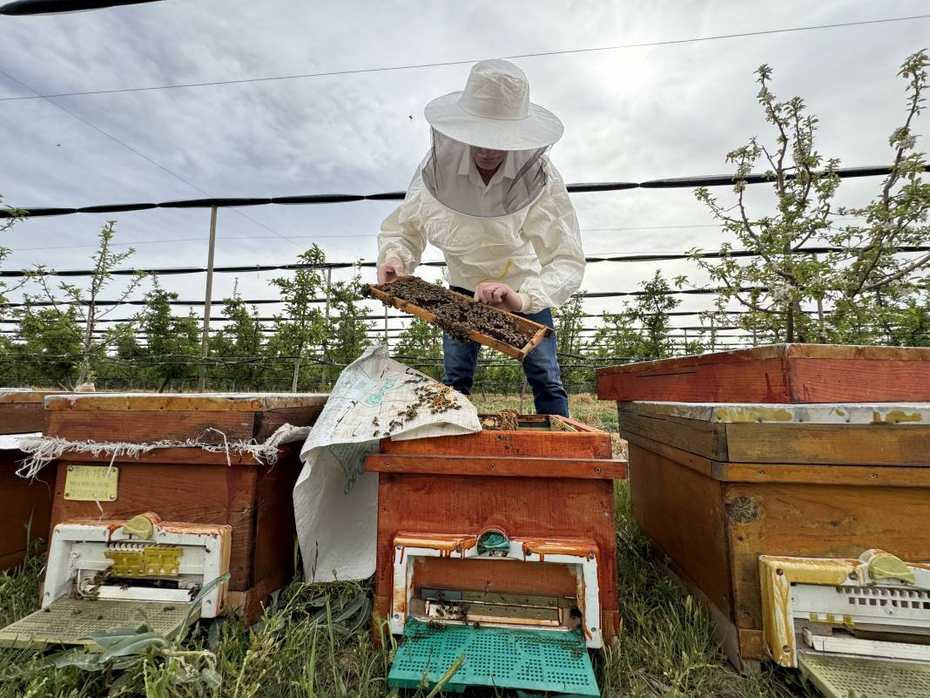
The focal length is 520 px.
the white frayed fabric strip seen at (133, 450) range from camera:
1011 millimetres
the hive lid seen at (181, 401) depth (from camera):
1014 millimetres
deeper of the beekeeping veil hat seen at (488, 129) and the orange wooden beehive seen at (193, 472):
the beekeeping veil hat
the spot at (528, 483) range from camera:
941 millimetres
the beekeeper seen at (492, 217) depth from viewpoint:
1479 millimetres
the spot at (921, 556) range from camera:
844 millimetres
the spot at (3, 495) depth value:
1160 millimetres
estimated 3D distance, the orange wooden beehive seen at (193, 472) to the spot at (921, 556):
1300 millimetres
